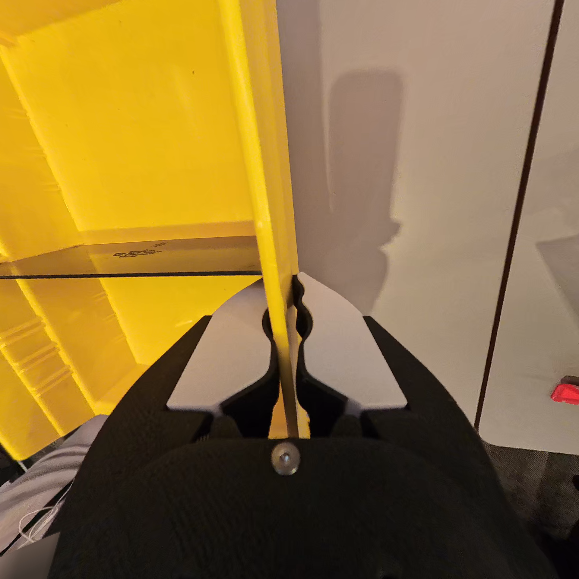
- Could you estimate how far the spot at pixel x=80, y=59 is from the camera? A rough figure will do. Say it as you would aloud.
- Fifteen centimetres.
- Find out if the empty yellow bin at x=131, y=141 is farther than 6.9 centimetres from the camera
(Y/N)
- Y.
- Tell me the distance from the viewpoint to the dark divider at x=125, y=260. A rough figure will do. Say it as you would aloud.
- Fifteen centimetres.
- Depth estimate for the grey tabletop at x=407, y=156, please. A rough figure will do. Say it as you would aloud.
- Eighteen centimetres.
